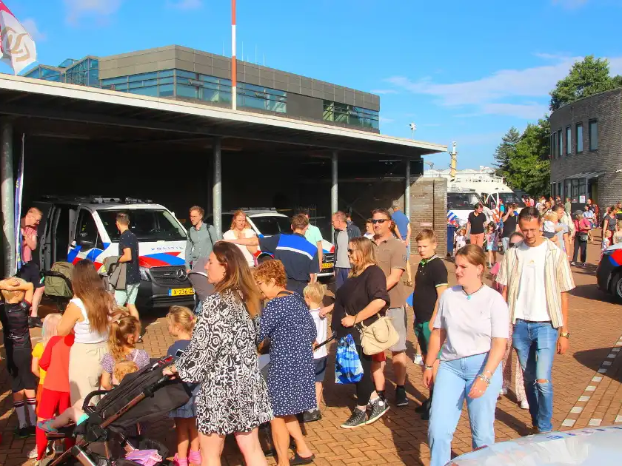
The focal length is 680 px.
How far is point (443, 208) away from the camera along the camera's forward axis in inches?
895

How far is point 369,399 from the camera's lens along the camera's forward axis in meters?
6.23

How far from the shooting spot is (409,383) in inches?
297

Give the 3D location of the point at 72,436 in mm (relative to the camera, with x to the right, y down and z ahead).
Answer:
(-1515, 1294, 4319)

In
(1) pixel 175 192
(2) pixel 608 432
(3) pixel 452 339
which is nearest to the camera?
(2) pixel 608 432

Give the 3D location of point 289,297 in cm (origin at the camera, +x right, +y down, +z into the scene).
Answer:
(-16, 47, 493)

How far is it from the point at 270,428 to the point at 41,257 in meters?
8.70

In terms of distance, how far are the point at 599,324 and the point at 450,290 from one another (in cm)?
761

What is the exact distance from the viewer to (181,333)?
5.19 meters

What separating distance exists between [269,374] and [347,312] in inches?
53.3

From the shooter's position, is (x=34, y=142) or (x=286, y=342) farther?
(x=34, y=142)

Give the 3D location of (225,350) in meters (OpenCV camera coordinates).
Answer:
(-0.52, 0.71, 4.11)

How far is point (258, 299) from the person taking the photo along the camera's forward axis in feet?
14.1

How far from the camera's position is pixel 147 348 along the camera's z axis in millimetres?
9288

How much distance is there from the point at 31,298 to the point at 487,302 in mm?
4053

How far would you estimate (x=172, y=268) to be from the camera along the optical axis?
11.6 metres

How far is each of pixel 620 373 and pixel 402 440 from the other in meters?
3.63

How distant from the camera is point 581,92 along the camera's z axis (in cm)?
5891

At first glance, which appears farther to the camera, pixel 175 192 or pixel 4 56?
pixel 175 192

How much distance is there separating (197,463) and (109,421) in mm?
1339

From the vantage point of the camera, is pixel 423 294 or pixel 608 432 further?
pixel 423 294

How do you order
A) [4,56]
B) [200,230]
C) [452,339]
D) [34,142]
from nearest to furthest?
[452,339]
[200,230]
[4,56]
[34,142]

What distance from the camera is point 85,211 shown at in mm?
12481
